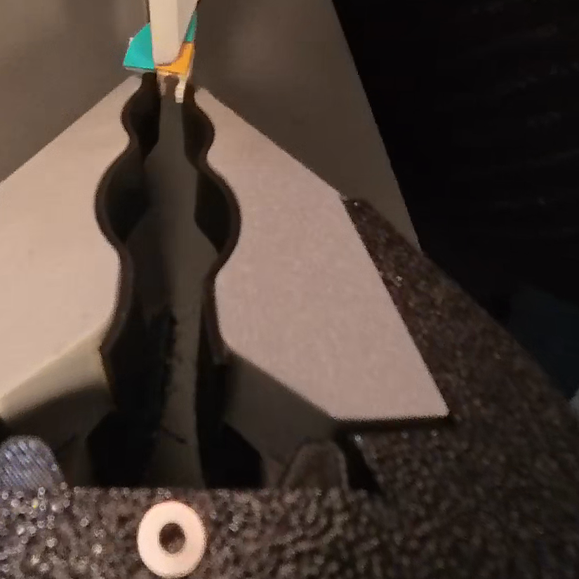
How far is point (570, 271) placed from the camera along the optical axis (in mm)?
272

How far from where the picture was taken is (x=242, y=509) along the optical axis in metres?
0.059

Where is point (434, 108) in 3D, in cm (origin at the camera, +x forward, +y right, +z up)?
(25.3, 6.1, 8.1)

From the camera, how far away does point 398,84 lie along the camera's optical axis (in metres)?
0.257

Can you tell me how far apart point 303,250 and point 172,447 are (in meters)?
0.083

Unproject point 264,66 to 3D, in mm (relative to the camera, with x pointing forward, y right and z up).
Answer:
(202, -9, 84)

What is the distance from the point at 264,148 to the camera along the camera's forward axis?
10.7cm

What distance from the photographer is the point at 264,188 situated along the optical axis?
0.321 ft

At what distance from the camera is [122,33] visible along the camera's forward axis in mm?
158

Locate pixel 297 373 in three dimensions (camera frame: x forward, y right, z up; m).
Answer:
(0.074, 0.000, -0.009)

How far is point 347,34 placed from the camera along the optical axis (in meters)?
0.259

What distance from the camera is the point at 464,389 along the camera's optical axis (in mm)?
77

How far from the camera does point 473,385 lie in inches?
3.06
